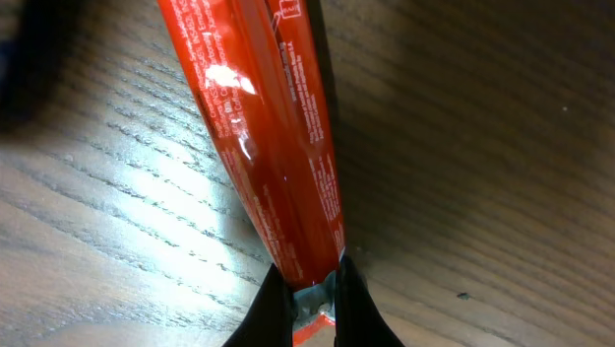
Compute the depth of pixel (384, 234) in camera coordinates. I'd estimate 9.8 centimetres.
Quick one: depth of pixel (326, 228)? Roughly 8.1 centimetres from the viewpoint.
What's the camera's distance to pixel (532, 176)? It's 9.3 centimetres away.
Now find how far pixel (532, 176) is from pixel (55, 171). Looks like 13.6 centimetres.
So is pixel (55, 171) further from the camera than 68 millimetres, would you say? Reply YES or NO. YES
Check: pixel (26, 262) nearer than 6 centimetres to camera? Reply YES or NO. NO
